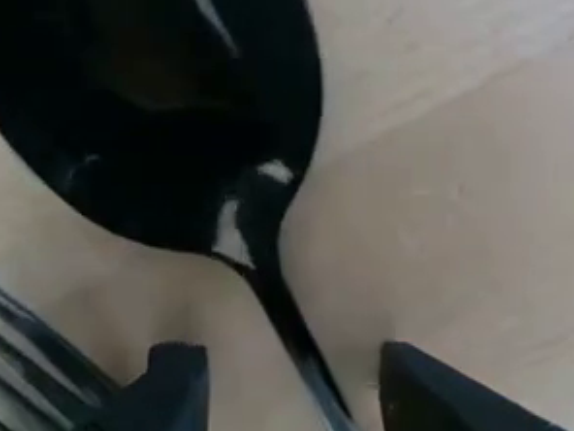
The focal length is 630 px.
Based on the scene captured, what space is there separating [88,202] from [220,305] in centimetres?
2.7

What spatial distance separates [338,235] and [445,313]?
2.4cm

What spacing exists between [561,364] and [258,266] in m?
0.056

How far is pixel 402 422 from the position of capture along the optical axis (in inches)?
3.50

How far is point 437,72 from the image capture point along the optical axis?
0.097 meters

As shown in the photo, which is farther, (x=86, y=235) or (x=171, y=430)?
(x=86, y=235)

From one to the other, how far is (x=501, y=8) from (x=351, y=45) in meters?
0.022

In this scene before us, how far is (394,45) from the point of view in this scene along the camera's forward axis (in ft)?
0.311

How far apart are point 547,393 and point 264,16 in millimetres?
81

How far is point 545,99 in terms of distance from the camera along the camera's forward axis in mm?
100

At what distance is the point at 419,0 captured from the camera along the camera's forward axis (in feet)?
0.307

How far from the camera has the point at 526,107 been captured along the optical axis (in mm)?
100

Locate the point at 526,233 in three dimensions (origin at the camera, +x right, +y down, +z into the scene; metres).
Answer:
(0.038, 0.003, 0.106)

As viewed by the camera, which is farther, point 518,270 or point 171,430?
point 518,270

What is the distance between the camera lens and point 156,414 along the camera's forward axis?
73 millimetres

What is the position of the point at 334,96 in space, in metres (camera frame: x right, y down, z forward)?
(0.007, -0.017, 0.095)

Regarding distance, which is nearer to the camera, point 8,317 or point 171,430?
point 171,430

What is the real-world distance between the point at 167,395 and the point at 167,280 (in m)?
0.024

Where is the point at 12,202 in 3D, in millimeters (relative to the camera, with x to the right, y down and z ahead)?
(-42, -2, 92)

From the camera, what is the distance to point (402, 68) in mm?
96

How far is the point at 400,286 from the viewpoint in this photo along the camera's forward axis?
10.5cm
